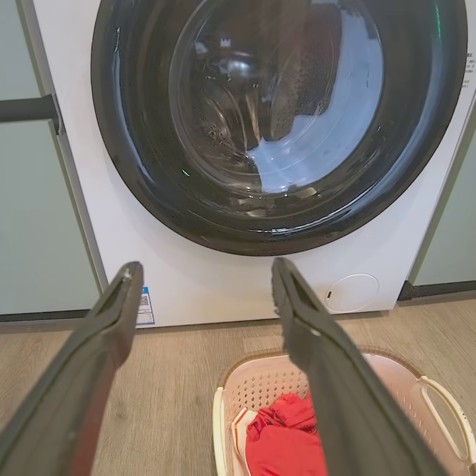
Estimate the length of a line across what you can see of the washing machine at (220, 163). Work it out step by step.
Actual size ≈ 60.8 cm
Edge pixels: (73, 163), (451, 163)
Apparent size = 451 − 73 = 378 px
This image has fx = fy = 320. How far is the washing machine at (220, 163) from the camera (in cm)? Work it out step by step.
Depth = focal length × actual size ÷ apparent size = 320 × 60.8 ÷ 378 = 51.5 cm
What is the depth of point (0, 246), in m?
0.569
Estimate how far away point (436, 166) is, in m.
0.532
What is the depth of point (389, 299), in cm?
70.4
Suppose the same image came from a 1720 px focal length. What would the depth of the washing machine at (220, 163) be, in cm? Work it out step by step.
Depth = focal length × actual size ÷ apparent size = 1720 × 60.8 ÷ 378 = 276.7 cm
